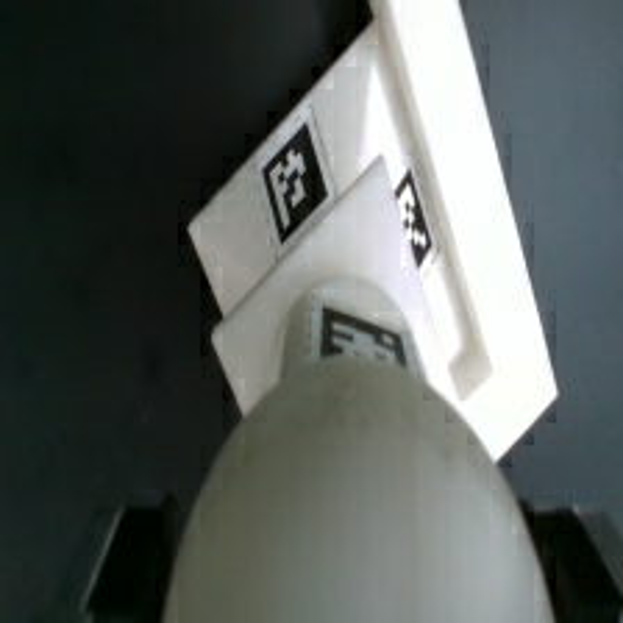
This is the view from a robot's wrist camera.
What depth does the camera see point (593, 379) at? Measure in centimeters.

Approximately 20.6 centimeters.

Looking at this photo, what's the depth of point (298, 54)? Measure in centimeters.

About 17.5 centimeters from the camera.

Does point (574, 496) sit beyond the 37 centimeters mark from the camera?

no

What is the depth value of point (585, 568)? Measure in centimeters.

Roughly 7.9 centimeters.

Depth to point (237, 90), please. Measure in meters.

Approximately 0.176 meters.

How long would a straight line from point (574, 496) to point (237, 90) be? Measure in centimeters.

About 19.1 centimeters, straight-line.

